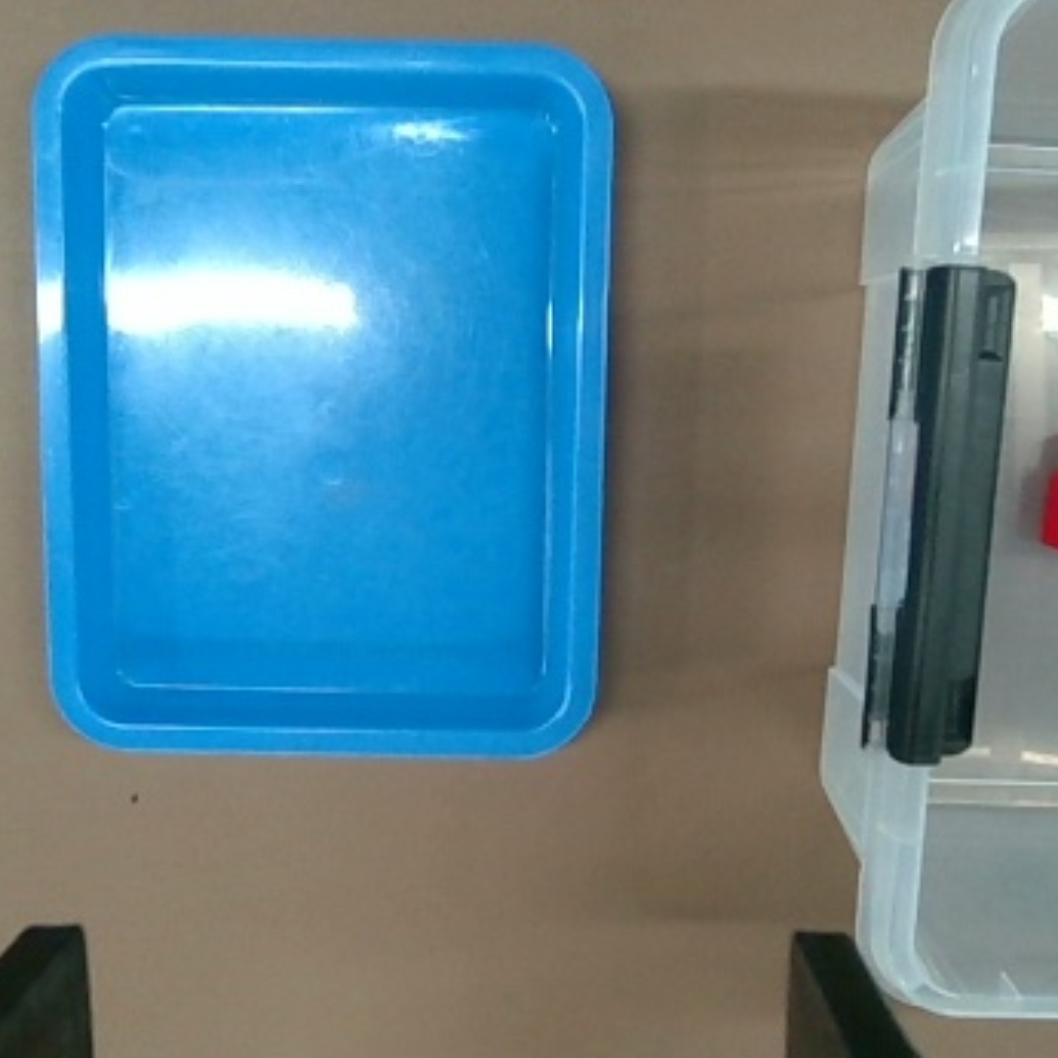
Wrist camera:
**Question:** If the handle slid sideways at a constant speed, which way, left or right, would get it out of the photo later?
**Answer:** Left

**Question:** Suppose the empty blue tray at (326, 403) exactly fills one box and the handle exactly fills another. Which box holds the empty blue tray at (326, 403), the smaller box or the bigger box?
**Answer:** The bigger box

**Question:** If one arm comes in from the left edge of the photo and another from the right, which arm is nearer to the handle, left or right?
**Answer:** Right

